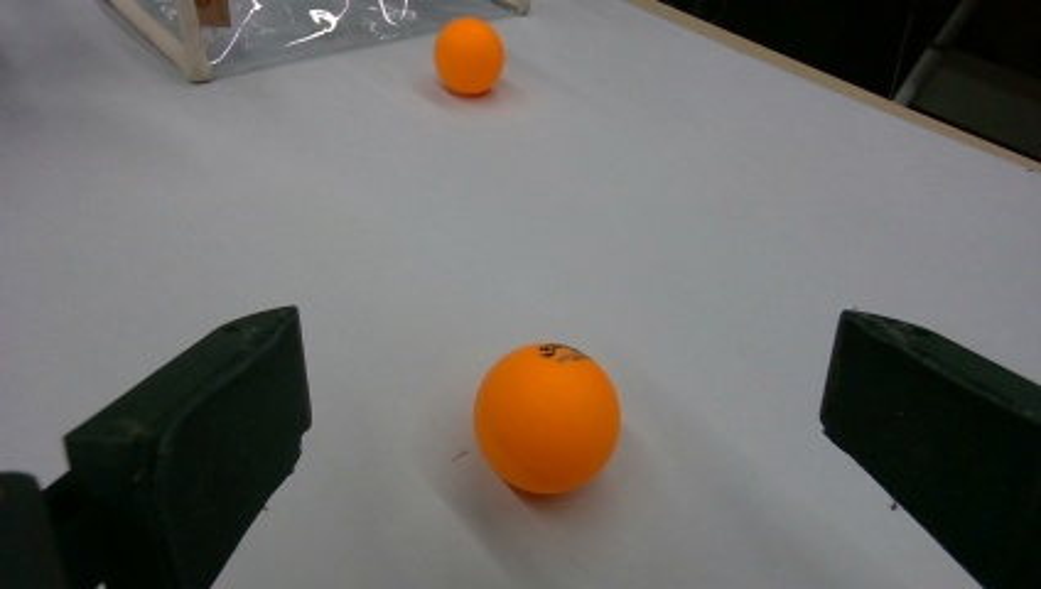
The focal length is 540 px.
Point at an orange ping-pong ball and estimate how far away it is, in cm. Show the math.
Position in the image: (548, 411)
Endpoints: (547, 344), (547, 492)
Size in the image = 492 - 344 = 148 px
Actual size ≈ 3.7 cm
Depth = focal length × actual size / size in the image = 540 × 3.7 / 148 = 13.5 cm
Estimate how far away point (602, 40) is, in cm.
39.6
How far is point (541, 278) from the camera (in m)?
0.212
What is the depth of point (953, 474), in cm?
6.9
